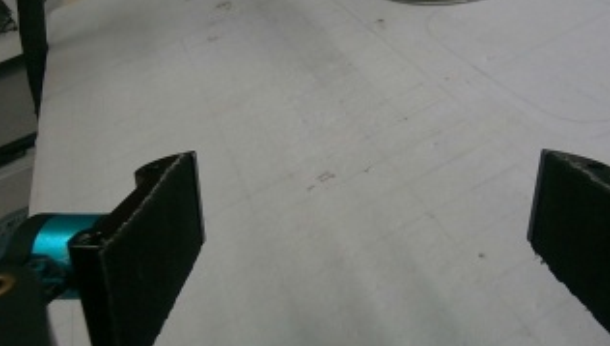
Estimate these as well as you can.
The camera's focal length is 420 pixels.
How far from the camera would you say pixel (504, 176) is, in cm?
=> 18.8cm.
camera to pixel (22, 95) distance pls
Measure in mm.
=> Looks like 1728mm.
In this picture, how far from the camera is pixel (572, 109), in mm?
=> Estimated at 203mm.
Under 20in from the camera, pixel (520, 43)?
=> yes
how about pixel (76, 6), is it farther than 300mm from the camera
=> yes
